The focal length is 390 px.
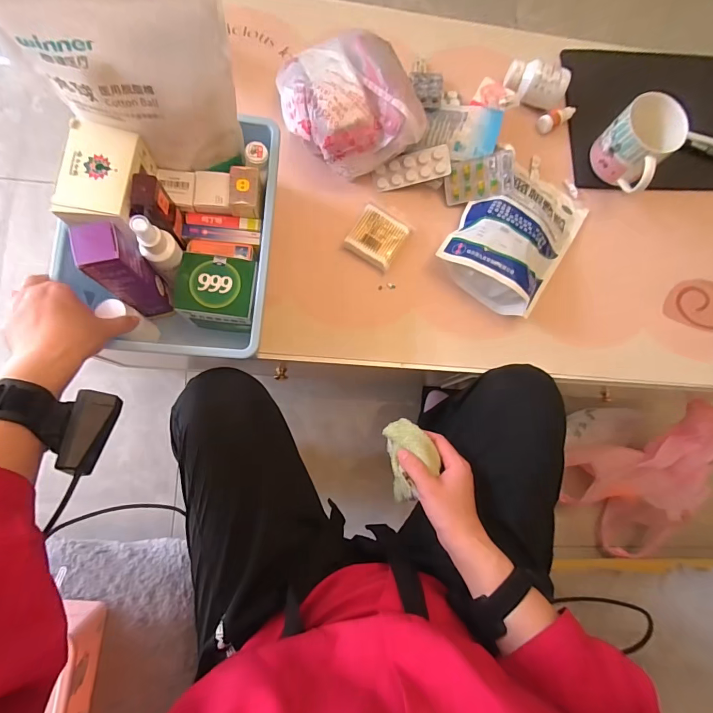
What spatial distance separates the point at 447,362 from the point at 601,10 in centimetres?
142.2

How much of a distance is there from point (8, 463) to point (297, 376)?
65.0 cm

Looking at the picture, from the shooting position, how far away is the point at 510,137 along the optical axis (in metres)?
0.702

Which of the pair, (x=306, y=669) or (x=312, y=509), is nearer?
(x=306, y=669)

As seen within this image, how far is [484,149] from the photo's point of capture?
0.602m

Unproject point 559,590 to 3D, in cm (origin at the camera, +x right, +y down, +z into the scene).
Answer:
(31.5, 36.5, 58.4)

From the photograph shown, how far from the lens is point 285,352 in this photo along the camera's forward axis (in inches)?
22.81

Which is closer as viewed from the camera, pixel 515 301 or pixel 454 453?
pixel 454 453

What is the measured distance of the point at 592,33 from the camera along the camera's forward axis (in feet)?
4.297

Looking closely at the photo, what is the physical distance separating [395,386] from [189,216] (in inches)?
22.56

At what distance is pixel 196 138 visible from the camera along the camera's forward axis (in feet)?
1.576

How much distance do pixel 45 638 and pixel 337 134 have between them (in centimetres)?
59.1

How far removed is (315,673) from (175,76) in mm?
531

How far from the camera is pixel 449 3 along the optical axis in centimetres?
119.5

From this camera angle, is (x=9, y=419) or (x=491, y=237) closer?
(x=9, y=419)

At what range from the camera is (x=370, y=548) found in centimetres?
47.8

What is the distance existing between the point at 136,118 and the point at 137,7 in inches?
4.10

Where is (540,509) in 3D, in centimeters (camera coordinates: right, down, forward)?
(21.7, 18.2, 44.9)

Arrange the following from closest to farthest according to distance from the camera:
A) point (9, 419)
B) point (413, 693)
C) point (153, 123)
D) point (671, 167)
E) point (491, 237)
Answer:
point (413, 693), point (9, 419), point (153, 123), point (491, 237), point (671, 167)

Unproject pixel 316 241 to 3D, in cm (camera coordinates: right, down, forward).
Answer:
(-6.0, -17.0, 60.0)

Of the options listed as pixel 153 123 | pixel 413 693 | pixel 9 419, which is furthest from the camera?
pixel 153 123

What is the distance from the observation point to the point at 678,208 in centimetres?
79.9

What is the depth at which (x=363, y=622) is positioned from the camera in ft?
1.010
